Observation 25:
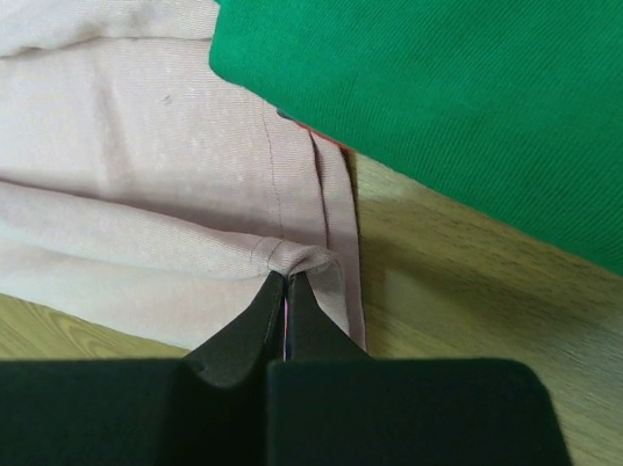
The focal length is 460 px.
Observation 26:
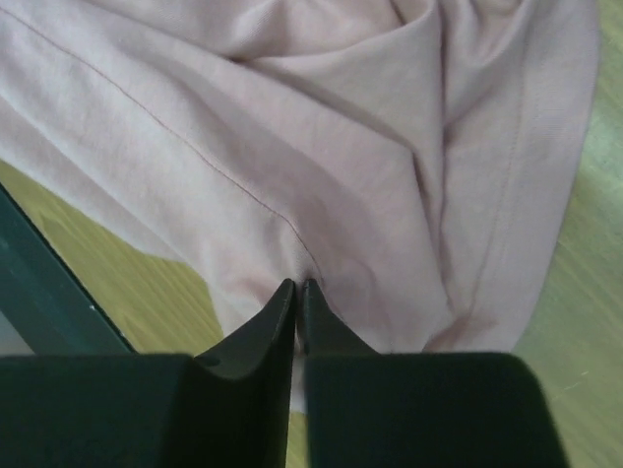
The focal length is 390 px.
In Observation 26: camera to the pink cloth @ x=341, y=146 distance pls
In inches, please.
6.5 in
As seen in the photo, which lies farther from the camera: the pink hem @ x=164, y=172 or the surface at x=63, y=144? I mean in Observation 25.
The surface at x=63, y=144
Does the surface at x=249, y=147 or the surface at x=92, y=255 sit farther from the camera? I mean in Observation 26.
The surface at x=92, y=255
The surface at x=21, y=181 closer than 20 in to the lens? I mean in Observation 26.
Yep
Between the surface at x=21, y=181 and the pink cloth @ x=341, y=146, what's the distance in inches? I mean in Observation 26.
11.3 in
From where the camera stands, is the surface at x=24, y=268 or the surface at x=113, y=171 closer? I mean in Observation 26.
The surface at x=113, y=171
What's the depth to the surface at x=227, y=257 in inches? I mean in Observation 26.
6.7 in
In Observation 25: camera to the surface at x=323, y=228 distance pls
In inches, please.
6.7 in
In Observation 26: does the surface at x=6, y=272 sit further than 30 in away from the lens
Nope
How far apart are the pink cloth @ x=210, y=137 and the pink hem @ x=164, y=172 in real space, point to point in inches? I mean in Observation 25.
1.4 in
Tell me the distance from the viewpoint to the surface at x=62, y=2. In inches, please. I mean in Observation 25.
7.8 in
